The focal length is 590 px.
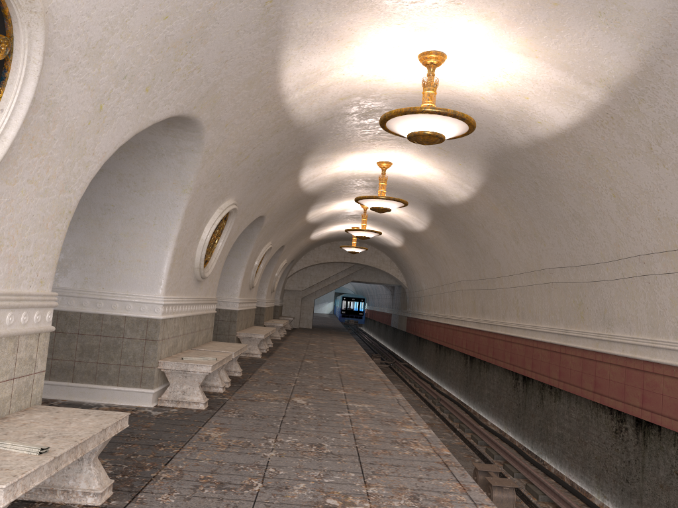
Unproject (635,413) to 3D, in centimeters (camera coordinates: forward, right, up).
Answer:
(694, 350, -188)

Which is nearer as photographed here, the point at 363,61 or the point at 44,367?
the point at 44,367

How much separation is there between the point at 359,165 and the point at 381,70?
460cm

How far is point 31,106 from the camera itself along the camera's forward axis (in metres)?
3.06

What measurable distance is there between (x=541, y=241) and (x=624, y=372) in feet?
9.11

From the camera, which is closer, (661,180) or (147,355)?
(661,180)

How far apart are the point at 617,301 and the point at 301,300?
2036 centimetres

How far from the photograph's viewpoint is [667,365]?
6.38 meters

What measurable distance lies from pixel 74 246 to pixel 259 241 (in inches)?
246

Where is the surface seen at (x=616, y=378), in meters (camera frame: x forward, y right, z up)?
(7.46, 3.52, -1.58)

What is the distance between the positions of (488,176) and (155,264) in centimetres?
554

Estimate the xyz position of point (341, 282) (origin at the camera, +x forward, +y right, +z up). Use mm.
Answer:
(27671, 109, -1326)

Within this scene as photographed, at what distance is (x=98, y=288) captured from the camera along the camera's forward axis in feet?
21.6

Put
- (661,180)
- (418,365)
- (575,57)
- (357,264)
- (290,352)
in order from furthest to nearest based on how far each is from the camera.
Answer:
(357,264) > (418,365) > (290,352) > (661,180) > (575,57)

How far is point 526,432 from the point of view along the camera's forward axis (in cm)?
1065

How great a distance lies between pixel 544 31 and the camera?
5.26 meters

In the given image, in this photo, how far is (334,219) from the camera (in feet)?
60.2

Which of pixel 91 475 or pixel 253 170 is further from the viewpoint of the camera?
pixel 253 170

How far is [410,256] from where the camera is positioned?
68.9ft

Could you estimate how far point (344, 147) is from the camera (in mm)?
9646

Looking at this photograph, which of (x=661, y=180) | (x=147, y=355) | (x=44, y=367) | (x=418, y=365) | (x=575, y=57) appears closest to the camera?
(x=44, y=367)

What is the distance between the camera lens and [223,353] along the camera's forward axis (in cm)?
796

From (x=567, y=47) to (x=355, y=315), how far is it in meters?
43.9
